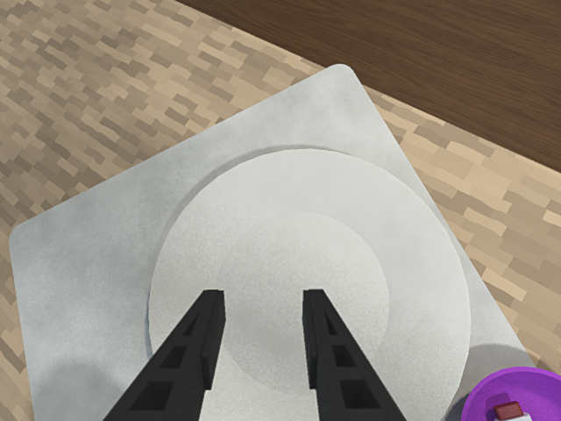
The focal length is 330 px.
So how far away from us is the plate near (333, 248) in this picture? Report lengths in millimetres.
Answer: 286 mm
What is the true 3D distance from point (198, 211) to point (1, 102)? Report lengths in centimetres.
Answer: 33.0 cm
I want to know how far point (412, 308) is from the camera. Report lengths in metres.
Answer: 0.257 m
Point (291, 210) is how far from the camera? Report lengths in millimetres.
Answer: 301 mm
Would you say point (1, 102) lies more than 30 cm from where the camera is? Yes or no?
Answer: yes
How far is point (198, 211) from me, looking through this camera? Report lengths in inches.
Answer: 12.1 in
